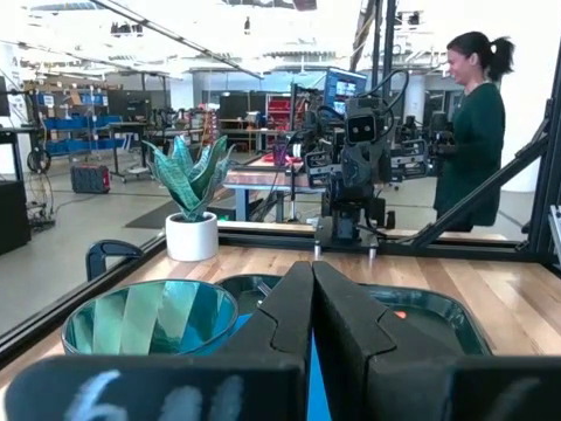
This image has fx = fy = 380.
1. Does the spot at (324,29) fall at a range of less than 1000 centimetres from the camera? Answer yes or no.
Yes
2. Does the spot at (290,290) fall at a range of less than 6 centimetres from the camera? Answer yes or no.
No
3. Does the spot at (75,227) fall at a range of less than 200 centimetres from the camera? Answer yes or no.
No
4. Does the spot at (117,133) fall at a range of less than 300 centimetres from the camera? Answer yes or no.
No
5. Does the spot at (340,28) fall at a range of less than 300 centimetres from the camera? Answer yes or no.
No
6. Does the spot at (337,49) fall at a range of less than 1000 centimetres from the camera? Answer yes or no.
Yes
